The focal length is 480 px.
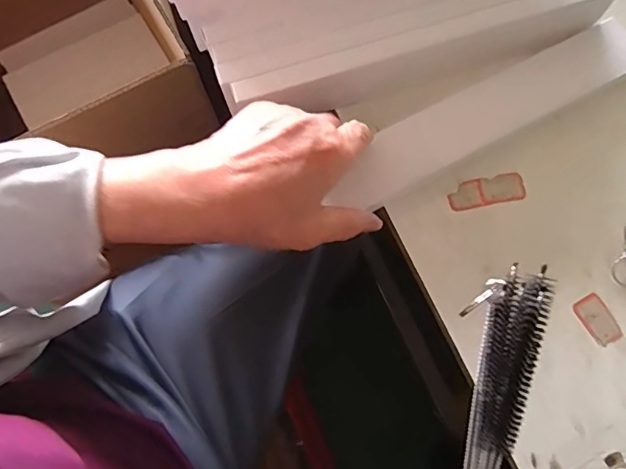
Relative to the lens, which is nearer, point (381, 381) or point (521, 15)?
point (521, 15)

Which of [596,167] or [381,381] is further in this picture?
[381,381]

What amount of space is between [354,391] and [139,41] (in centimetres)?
84.8

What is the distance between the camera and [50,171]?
278 mm

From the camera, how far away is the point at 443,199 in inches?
15.08

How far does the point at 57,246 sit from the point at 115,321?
0.18 meters

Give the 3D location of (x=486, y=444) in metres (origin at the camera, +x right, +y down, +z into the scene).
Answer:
(0.085, 0.103, 0.234)

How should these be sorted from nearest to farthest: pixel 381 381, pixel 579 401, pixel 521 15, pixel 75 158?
pixel 75 158
pixel 579 401
pixel 521 15
pixel 381 381

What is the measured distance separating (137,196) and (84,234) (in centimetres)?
4.3

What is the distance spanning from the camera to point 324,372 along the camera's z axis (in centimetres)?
74.4

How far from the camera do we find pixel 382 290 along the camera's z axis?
743 millimetres

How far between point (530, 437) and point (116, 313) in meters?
0.37

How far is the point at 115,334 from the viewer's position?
442 mm

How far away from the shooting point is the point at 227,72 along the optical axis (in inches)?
14.38

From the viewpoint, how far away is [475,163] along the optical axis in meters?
0.39

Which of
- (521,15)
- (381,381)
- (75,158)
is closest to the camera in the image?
(75,158)

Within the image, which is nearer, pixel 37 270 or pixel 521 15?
pixel 37 270

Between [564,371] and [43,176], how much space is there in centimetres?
36.8

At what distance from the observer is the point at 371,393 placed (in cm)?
71.6

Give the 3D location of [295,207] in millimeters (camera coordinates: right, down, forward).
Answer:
(-11, -16, 298)

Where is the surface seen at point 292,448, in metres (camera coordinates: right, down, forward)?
(-0.023, 0.236, 0.526)

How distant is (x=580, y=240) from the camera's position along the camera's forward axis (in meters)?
0.37

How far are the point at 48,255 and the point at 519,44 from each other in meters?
0.39
